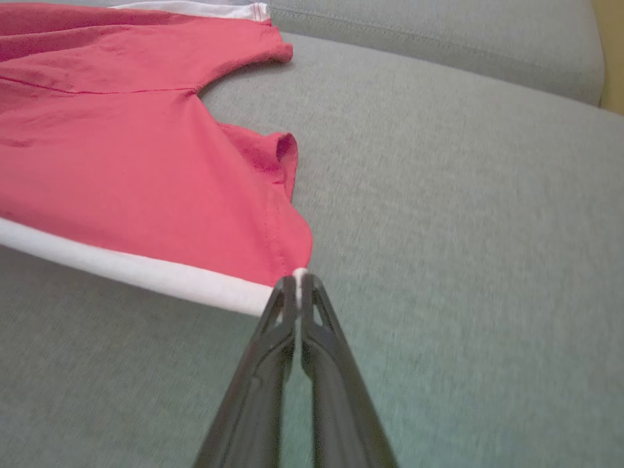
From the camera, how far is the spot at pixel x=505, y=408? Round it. about 15 centimeters
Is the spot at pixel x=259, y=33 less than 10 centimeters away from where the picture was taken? no
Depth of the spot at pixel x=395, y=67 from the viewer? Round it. about 32 centimeters
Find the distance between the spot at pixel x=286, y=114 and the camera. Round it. about 25 centimeters
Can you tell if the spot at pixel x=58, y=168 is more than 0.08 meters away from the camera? yes
